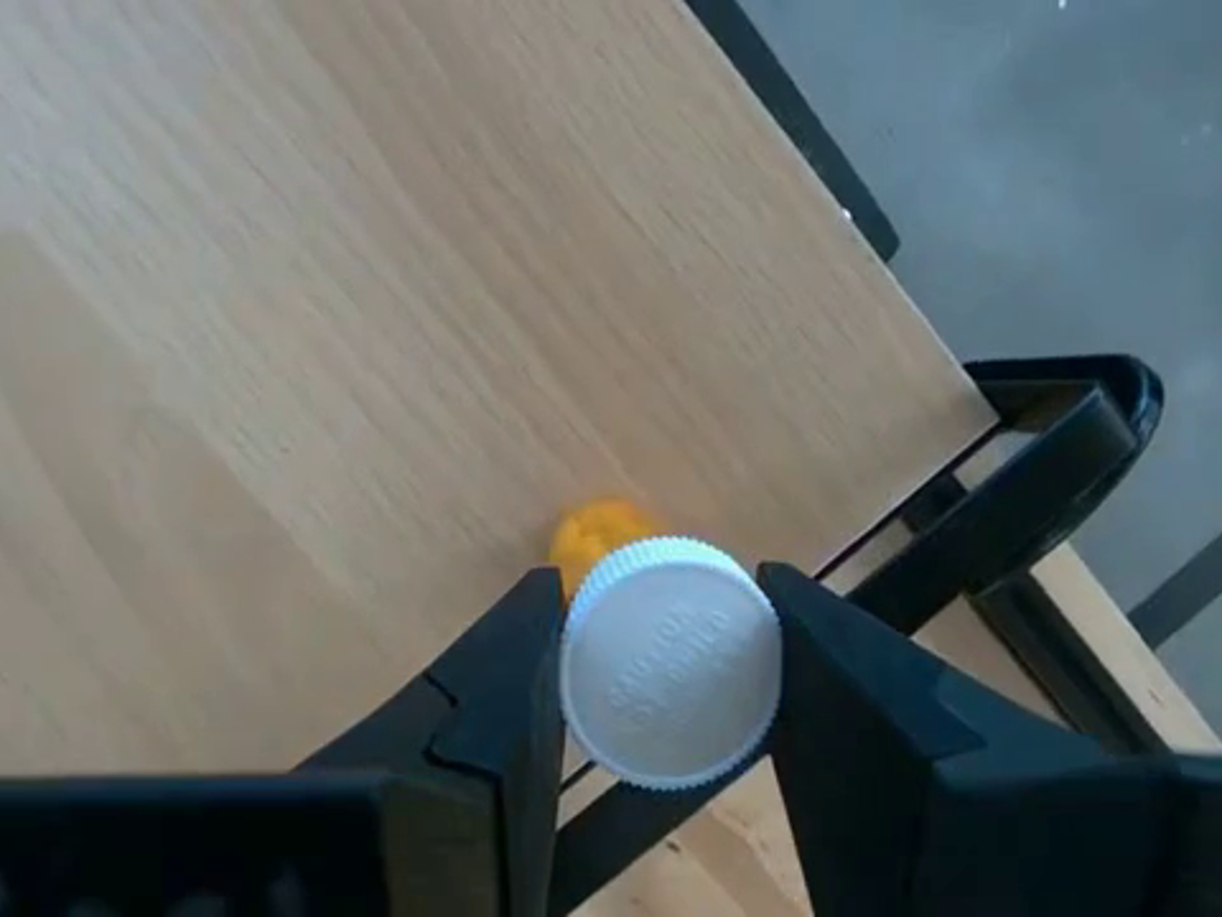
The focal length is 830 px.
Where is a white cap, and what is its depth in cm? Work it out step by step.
Position in the image: (668, 658)
Edges: (670, 538), (670, 788)
Apparent span = 788 - 538 = 250 px
True span ≈ 2.7 cm
Depth = focal length * true span / apparent span = 830 * 2.7 / 250 = 9.0 cm
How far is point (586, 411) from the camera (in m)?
0.151
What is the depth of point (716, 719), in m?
0.091
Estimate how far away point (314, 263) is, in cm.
14.5
